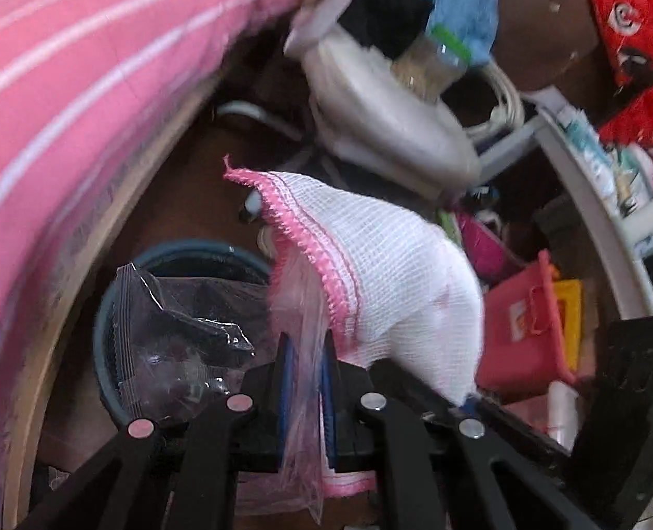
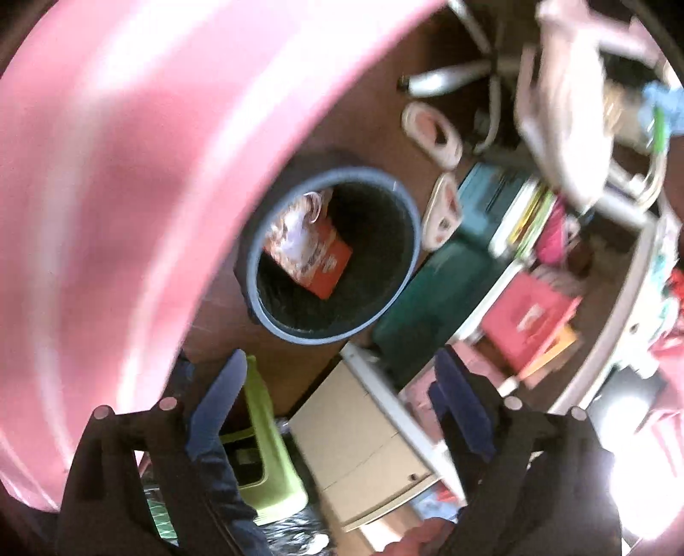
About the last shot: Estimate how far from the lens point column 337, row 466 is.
0.754 meters

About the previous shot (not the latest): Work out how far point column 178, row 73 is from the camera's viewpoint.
0.314 meters

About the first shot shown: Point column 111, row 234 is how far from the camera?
0.364 meters

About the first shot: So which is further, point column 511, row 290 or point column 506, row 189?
point column 506, row 189

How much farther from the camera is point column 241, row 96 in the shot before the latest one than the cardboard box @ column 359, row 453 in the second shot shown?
0.285 meters

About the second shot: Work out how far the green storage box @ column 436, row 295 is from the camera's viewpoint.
0.887 meters

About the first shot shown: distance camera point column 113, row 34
0.190 meters

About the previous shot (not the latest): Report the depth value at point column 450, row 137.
0.677 meters

